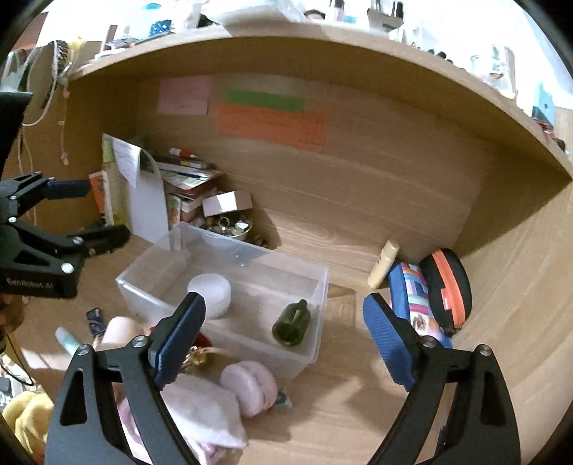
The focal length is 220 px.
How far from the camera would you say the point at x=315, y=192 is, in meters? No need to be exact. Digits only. 0.40
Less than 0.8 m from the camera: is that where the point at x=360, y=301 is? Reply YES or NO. YES
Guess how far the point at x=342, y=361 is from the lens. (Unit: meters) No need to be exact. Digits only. 0.27
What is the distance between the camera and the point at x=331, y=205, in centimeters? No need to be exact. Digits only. 40
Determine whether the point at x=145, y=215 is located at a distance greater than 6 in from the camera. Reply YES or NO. YES
